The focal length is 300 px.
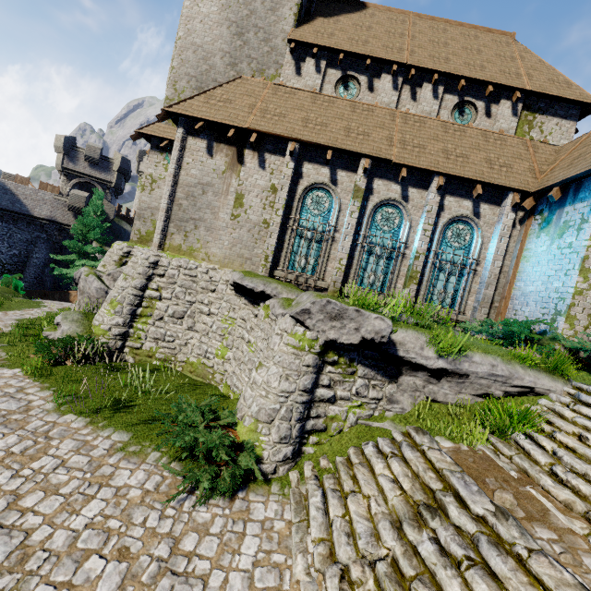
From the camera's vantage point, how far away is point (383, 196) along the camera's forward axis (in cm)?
1230

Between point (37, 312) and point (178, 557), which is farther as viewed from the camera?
point (37, 312)

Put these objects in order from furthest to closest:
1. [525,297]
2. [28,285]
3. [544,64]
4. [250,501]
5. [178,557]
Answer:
[28,285]
[544,64]
[525,297]
[250,501]
[178,557]

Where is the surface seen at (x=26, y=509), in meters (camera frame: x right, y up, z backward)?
(-4.39, -3.49, -4.82)

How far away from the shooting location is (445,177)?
11.7 m

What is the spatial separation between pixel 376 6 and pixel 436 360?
21.4 meters

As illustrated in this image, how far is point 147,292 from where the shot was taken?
12109 mm

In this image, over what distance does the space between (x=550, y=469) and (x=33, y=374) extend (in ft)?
42.9

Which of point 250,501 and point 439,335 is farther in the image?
point 439,335

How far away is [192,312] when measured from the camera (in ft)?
39.8

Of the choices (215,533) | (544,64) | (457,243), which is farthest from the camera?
(544,64)

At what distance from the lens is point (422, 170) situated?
11.7m

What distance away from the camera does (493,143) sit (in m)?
13.0

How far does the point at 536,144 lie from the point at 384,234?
828 centimetres

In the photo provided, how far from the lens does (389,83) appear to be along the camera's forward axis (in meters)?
14.8

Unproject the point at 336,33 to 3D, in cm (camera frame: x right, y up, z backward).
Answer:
(213, 1359, -1534)

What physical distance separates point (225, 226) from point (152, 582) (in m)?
11.0

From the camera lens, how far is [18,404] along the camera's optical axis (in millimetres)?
7156

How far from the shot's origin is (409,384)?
8.12m

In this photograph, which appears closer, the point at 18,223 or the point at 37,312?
the point at 37,312

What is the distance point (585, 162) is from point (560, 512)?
424 inches

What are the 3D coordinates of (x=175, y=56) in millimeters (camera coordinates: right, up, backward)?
(-6228, 12433, -15391)

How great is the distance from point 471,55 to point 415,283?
524 inches
